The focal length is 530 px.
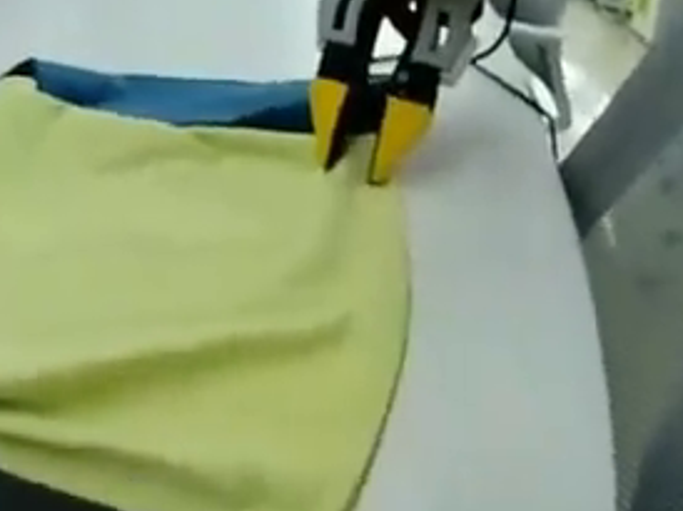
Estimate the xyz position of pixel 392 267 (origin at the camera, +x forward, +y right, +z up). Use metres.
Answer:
(0.236, 0.023, -0.005)

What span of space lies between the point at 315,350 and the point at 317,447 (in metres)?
0.041

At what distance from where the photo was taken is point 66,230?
0.812 ft

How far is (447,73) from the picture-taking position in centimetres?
26.5

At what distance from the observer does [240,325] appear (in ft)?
0.664

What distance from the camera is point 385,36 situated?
481 mm

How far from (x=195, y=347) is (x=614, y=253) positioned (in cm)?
22.7

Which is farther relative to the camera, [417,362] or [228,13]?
[228,13]

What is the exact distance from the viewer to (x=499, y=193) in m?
0.292

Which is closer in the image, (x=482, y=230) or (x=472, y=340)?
(x=472, y=340)

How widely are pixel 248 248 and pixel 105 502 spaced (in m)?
0.130

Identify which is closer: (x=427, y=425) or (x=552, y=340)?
(x=427, y=425)

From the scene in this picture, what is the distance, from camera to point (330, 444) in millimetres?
169

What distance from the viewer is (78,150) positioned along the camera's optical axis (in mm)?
304

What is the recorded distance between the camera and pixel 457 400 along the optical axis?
0.189 metres

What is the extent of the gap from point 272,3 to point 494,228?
43.8cm

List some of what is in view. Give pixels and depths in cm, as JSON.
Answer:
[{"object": "white round table", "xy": [487, 434], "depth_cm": 17.9}, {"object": "folded yellow garment", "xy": [113, 310], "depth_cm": 20.6}]

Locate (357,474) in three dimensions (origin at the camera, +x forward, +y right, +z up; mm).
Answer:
(162, 7, -70)
